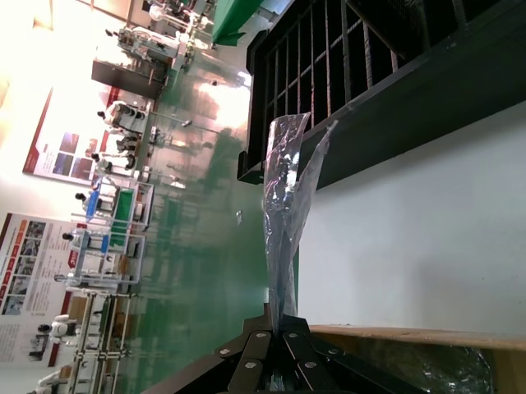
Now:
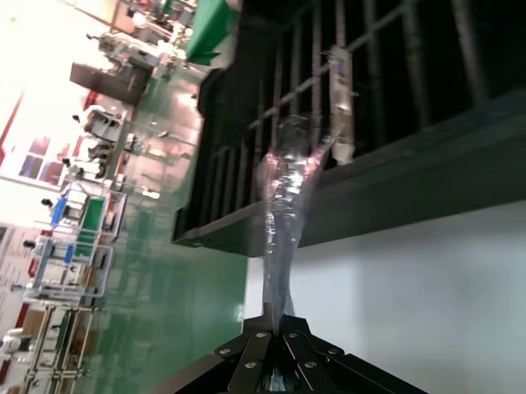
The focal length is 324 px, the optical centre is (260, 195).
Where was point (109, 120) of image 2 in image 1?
[135, 112]
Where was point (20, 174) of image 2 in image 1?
[53, 171]
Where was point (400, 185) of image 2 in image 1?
[444, 84]
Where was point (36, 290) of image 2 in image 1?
[77, 279]
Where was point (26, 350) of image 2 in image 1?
[73, 334]
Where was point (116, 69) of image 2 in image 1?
[135, 64]
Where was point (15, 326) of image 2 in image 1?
[60, 312]
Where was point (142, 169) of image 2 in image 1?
[167, 160]
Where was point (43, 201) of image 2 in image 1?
[76, 195]
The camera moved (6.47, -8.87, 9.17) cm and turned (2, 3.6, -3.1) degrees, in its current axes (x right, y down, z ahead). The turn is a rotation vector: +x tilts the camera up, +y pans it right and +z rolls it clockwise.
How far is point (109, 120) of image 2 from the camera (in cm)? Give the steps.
Same point in image 1: (135, 112)
Lens distortion: small
Corrected for the turn = (135, 112) rotated by (-2, -3.6, 3.1) degrees = (117, 115)
Disparity in x = 117 − 109 = 8 px, too small to triangulate
Depth by eye ≈ 425.1 cm
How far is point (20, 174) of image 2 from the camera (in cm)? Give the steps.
Same point in image 1: (53, 171)
Lens distortion: small
Corrected for the turn = (53, 171) rotated by (-2, -3.6, 3.1) degrees = (25, 169)
Disparity in x = 25 − 20 = 5 px, too small to triangulate
Depth by eye ≈ 608.2 cm
